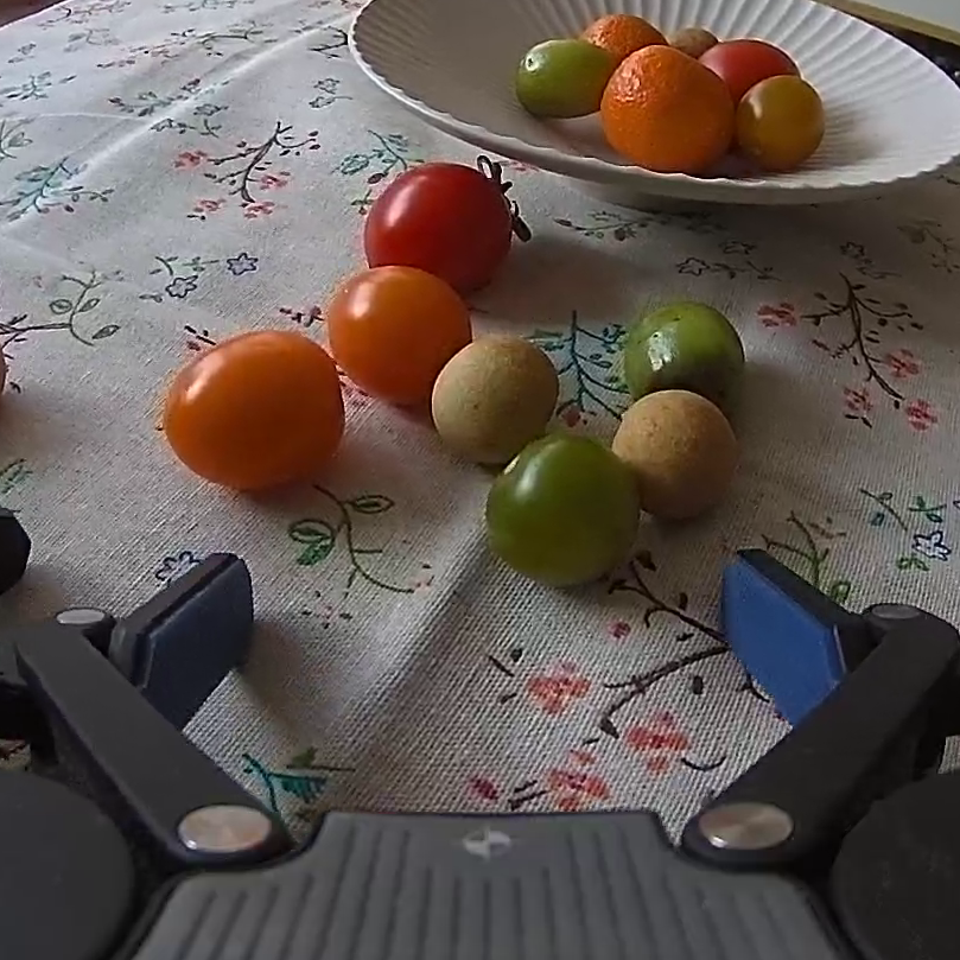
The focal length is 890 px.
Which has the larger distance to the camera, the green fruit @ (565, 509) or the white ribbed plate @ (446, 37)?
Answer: The white ribbed plate is the more distant one.
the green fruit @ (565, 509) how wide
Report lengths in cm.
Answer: My estimate is 2.6cm.
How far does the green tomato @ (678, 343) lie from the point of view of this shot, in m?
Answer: Approximately 0.178m.
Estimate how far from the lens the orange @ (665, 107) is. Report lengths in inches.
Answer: 9.7in.
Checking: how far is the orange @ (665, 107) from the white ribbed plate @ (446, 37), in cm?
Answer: Estimated: 9.4cm.
